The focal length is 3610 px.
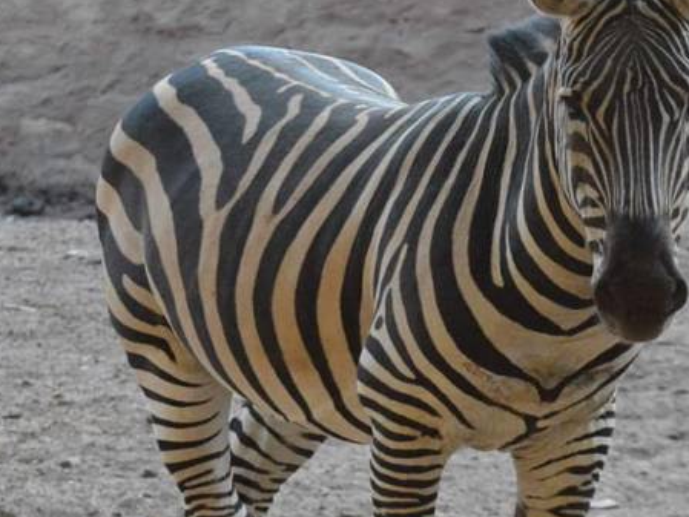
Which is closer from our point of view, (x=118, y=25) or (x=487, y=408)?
(x=487, y=408)

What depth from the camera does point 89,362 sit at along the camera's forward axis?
14.3 m

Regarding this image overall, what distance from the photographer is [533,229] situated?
7.07 m

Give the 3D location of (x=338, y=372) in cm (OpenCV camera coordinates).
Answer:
(-1, 26, 818)

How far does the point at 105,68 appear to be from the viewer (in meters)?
21.1

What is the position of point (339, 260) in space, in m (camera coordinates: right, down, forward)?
(-0.01, 0.00, 8.05)

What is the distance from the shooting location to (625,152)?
20.9 ft

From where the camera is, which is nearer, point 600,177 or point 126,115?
point 600,177

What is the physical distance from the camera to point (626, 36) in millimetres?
6534

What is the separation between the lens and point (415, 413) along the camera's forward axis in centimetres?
750

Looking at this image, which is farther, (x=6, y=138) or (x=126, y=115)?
(x=6, y=138)

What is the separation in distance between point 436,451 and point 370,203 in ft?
2.16

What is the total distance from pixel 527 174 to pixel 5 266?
9.75m

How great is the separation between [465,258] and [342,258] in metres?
0.74

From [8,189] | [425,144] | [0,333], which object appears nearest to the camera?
[425,144]

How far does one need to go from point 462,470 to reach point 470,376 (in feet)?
15.9

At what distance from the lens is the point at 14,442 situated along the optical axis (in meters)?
12.6

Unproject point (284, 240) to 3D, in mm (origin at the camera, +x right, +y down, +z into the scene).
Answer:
(-139, -43, 8360)

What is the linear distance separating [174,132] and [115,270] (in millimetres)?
410

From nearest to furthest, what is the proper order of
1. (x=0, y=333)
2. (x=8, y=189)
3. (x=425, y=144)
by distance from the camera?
(x=425, y=144), (x=0, y=333), (x=8, y=189)

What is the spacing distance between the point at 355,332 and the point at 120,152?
1.57m

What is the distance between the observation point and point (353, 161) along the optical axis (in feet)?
27.3

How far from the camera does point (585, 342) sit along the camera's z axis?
720cm
